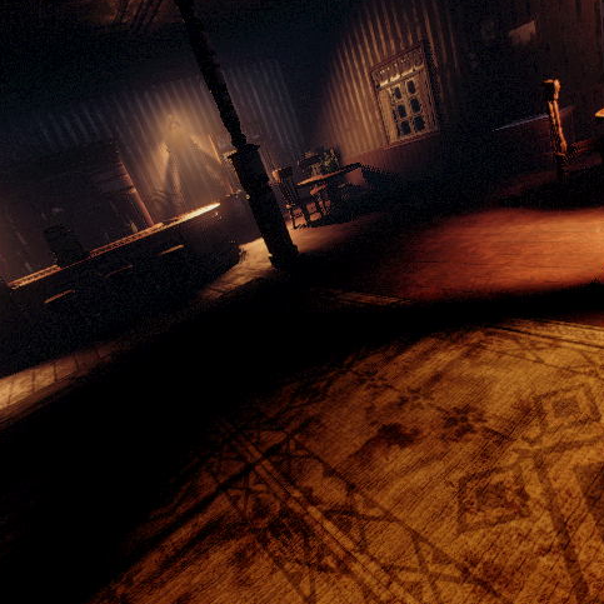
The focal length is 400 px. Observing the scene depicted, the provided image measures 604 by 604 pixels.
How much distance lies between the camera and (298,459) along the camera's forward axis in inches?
78.8

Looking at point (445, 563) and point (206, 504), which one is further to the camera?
point (206, 504)

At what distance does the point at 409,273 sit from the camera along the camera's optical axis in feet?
12.8

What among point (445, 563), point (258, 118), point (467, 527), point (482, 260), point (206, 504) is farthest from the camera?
point (258, 118)

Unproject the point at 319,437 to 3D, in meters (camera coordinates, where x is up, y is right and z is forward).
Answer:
(-0.72, 0.10, 2.10)

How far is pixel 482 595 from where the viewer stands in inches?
45.6

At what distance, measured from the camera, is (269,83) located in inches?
427

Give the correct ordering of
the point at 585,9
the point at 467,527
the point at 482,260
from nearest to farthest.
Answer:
the point at 467,527
the point at 482,260
the point at 585,9

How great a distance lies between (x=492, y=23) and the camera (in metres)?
6.28

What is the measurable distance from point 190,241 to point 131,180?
125 inches

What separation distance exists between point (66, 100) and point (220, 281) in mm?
5518

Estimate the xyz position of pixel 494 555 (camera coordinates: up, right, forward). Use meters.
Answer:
(-0.83, 0.63, 1.25)

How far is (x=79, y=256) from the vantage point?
6682 mm

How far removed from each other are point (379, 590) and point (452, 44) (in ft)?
27.0

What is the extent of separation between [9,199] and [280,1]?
6.30 meters

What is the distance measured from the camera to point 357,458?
186 cm

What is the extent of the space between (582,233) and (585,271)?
818 millimetres

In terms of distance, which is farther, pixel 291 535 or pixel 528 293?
pixel 528 293

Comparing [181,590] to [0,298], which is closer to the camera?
[181,590]

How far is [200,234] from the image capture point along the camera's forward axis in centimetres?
750

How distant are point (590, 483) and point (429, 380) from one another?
927 millimetres

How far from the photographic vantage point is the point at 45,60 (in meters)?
6.82

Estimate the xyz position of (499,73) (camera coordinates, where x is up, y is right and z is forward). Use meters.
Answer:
(3.79, 3.30, 6.53)
